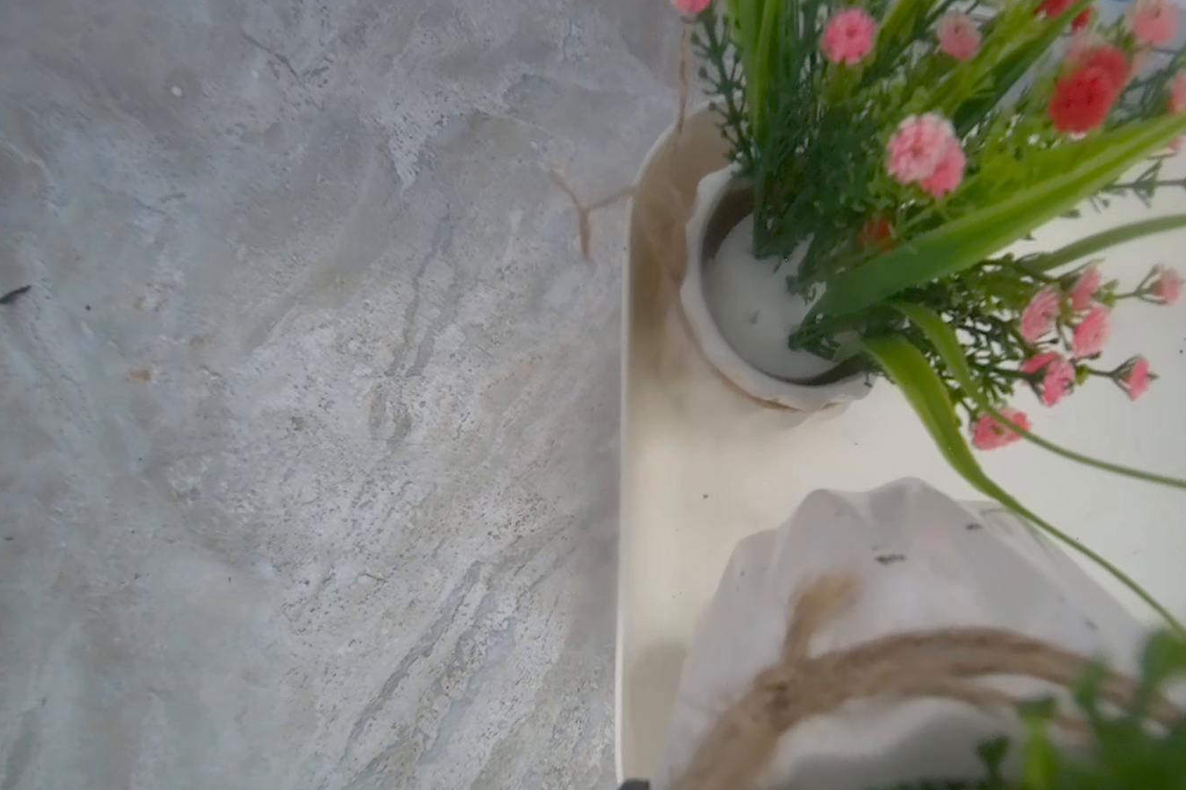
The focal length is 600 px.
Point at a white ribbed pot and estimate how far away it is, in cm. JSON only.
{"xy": [742, 307], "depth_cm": 20.6}
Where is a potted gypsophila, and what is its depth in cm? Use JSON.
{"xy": [932, 118], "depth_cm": 10.2}
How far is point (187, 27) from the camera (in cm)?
25.3
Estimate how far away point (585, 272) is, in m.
0.269
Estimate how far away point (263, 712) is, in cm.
24.5
